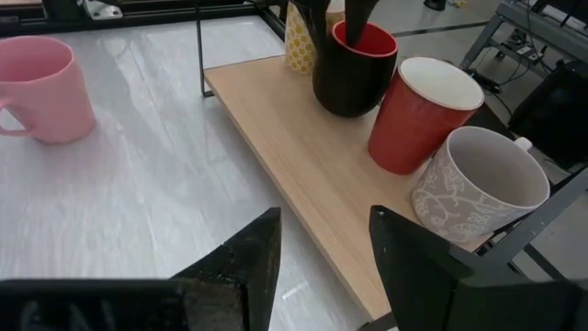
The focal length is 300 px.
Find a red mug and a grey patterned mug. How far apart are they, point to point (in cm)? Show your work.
Red mug: pixel (434, 97), depth ≈ 28.6 cm
Grey patterned mug: pixel (501, 183), depth ≈ 30.7 cm
Difference in the image plane ≈ 11.6 cm
Depth difference = 30.7 − 28.6 = 2.1 cm
Distance = √(difference in the image plane² + depth difference²) = √(11.6² + 2.1²) = 11.8 cm
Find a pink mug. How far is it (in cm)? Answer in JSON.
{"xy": [43, 95], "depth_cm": 30.6}
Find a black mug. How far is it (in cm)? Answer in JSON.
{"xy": [354, 69], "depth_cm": 35.2}
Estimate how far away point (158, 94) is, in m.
0.45
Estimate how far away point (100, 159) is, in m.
0.36
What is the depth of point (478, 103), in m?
0.29
